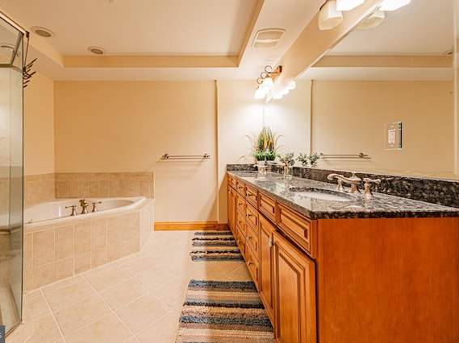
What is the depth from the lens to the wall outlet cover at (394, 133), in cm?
110.3
